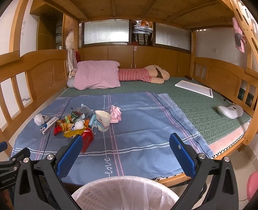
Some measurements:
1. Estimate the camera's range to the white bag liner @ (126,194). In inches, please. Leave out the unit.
8.9
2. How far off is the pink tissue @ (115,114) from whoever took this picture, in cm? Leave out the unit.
52.5
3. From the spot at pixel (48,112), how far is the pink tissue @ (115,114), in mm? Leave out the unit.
500
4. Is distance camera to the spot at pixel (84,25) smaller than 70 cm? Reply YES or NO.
NO.
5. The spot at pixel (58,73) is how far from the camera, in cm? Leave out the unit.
85.8
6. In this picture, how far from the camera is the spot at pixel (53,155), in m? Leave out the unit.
0.060
